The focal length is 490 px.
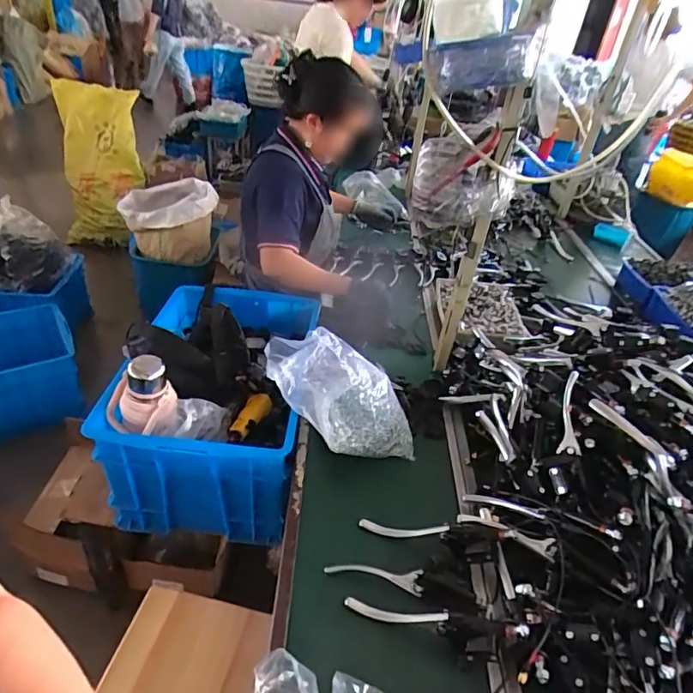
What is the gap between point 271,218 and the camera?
1.303 metres

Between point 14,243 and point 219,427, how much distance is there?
1556 mm

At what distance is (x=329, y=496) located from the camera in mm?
853

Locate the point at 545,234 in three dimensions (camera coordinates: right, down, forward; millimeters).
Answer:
(780, -440, 1941)

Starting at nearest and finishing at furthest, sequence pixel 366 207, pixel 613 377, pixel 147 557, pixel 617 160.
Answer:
pixel 613 377, pixel 147 557, pixel 366 207, pixel 617 160

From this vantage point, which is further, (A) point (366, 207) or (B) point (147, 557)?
(A) point (366, 207)

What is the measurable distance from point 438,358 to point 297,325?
39.1 centimetres

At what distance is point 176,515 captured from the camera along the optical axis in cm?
100.6

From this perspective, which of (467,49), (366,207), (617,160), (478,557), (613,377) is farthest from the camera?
(617,160)

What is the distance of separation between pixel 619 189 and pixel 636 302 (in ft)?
2.667

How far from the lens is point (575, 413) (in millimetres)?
871

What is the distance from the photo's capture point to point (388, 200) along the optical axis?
6.663ft

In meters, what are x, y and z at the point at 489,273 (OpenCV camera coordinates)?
(0.447, -0.230, 1.547)

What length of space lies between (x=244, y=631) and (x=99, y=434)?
0.434 meters

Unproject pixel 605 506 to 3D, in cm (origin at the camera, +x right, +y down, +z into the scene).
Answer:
(39.5, 24.4, 75.3)

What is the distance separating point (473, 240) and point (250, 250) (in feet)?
2.318

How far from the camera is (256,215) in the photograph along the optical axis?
129.7cm

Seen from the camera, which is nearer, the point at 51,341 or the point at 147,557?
the point at 147,557

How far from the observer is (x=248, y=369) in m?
1.061

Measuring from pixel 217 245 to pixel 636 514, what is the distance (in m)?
1.965

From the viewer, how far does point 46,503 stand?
1313 mm

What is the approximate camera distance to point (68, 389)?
1751mm

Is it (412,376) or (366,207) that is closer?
(412,376)
